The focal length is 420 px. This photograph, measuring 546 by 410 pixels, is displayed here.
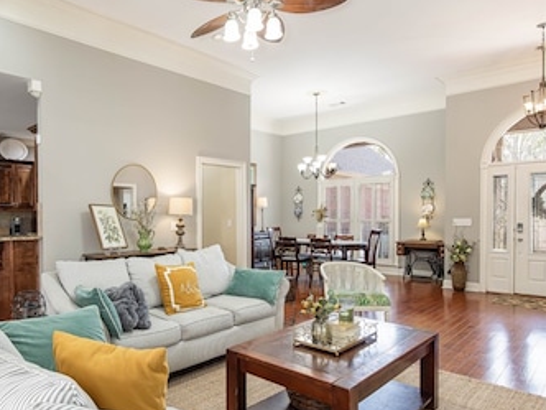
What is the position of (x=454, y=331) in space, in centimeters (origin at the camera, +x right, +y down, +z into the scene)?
(185, 136, 487)

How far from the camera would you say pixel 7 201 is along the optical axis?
6.59 meters

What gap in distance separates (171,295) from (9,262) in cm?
205

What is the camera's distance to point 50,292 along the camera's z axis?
9.29ft

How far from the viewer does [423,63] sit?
21.7 feet

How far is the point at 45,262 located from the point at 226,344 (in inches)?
80.5

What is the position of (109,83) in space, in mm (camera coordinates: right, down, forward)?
(-1870, -1372, 4506)

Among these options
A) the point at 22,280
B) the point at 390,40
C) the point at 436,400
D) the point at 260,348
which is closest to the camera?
the point at 260,348

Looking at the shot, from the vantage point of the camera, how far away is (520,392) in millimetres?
3296

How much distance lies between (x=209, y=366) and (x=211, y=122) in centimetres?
353

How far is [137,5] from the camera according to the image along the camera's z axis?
4.19 m

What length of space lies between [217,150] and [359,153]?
14.4 ft

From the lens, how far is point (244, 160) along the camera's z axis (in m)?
6.40

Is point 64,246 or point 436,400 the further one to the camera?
point 64,246

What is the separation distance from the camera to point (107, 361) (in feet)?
3.84

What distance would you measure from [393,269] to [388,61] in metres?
4.20

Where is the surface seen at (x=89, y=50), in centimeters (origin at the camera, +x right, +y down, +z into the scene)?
(-202, -168, 432)

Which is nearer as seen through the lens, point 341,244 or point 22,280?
point 22,280

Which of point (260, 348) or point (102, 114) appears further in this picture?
point (102, 114)

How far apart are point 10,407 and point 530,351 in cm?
459

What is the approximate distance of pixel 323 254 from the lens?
7810 millimetres

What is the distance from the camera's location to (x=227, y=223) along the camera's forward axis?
6.45 m

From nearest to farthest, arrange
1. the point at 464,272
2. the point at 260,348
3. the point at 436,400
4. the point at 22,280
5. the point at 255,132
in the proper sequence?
the point at 260,348
the point at 436,400
the point at 22,280
the point at 464,272
the point at 255,132
